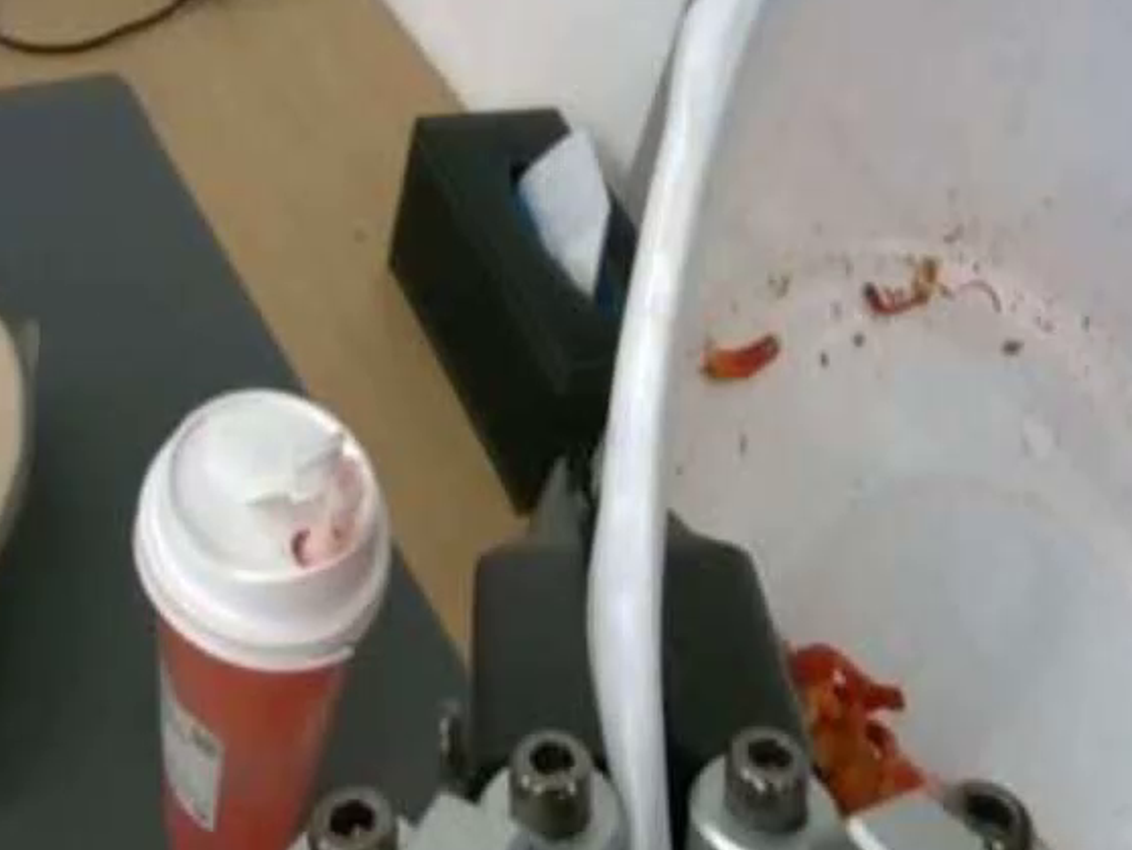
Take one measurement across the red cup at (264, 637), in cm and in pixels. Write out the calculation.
Real span ≈ 7.5 cm
Endpoints: (158, 649), (368, 626)
Span in pixels = √((368 - 158)² + (649 - 626)²) = 211 px
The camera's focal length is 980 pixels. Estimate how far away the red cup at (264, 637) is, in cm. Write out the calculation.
Depth = focal length · real span / span in pixels = 980 · 7.5 / 211 = 34.8 cm
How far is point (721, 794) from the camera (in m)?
0.095
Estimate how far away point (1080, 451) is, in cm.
19.3
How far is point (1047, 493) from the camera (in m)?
0.192
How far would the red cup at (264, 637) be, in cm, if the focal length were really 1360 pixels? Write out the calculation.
Depth = focal length · real span / span in pixels = 1360 · 7.5 / 211 = 48.3 cm
